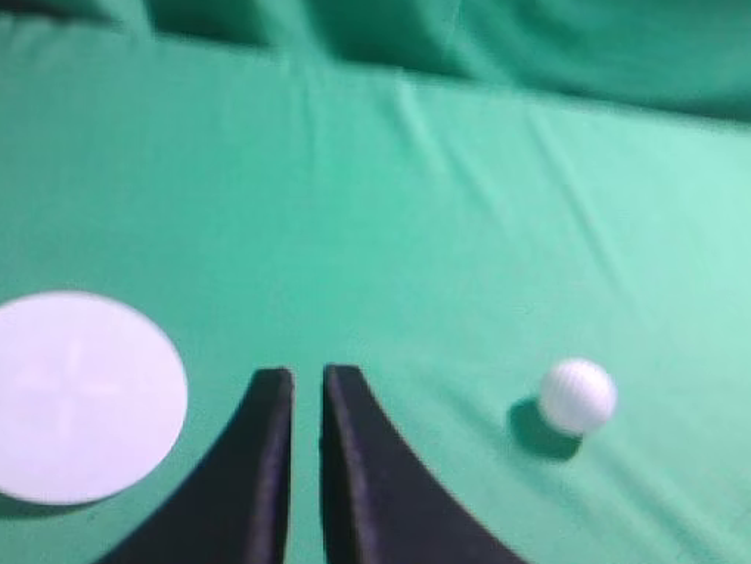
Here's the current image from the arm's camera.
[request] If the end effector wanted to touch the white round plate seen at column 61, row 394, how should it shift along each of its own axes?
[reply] left 0.122 metres / down 0.134 metres / forward 0.208 metres
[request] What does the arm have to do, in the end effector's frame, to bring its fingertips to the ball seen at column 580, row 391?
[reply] right 0.148 metres / down 0.150 metres / forward 0.238 metres
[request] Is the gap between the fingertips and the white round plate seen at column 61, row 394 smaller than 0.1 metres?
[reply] no
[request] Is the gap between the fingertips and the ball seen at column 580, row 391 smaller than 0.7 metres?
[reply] yes
